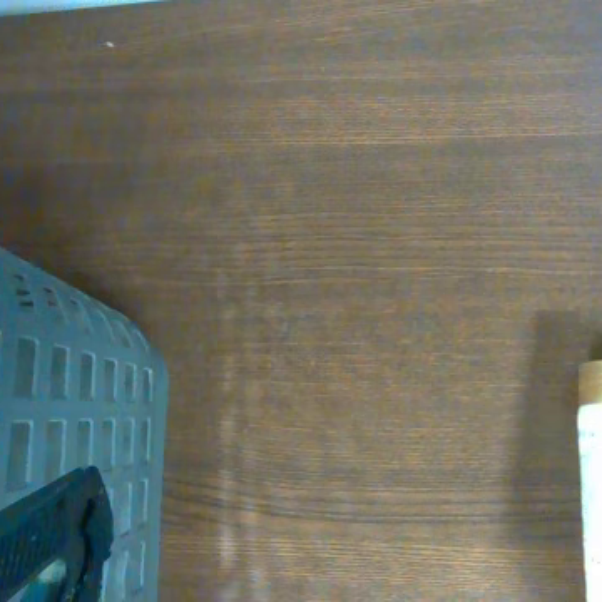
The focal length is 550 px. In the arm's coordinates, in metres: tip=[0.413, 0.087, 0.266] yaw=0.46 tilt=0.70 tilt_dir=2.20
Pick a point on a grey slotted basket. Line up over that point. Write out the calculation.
Grey slotted basket: pixel (7, 383)
Going straight down, the gripper lands at: (436, 447)
Gap right in the image: about -0.167 m
Gap up in the image: about 0.028 m
Image right, in the arm's axes = (cos(yaw), sin(yaw)) = (cos(0.46), sin(0.46)) = (0.896, 0.444)
Image up, in the arm's axes = (-sin(yaw), cos(yaw)) = (-0.444, 0.896)
Move = gap right * image right + gap up * image up = -0.167 * (0.896, 0.444) + 0.028 * (-0.444, 0.896) = (-0.162, -0.049) m
Goal = tip + move = (0.413, 0.087) + (-0.162, -0.049) = (0.251, 0.038) m
Distance to move = sqrt((-0.162)^2 + (-0.049)^2) = 0.169 m
Lined up to begin with (within 0.02 m)? 0.169 >= 0.02, so no
